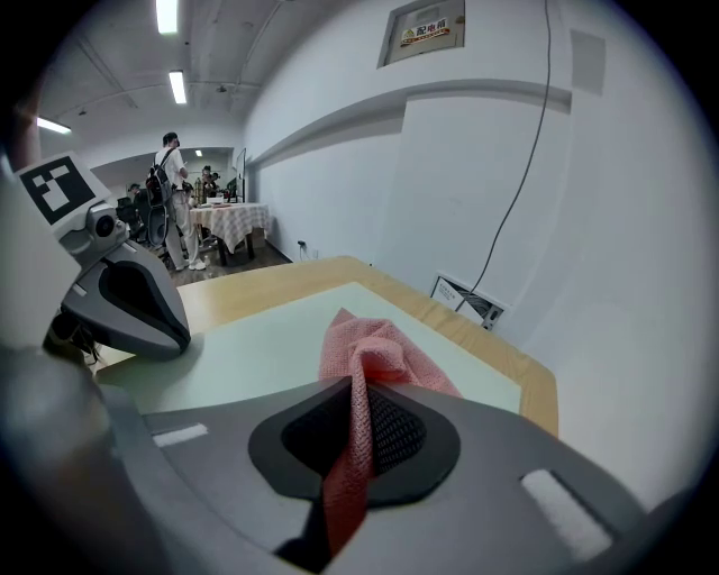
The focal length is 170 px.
(1) the depth at the cloth at (370, 353)?
Solution: 109 millimetres.
(2) The spot at pixel (369, 151): more than 2000 millimetres from the lens or not? Answer yes or no.
Solution: No.
(3) What's the camera-distance offset of the spot at pixel (437, 180) beyond the spot at pixel (409, 326)?
Solution: 381 millimetres.
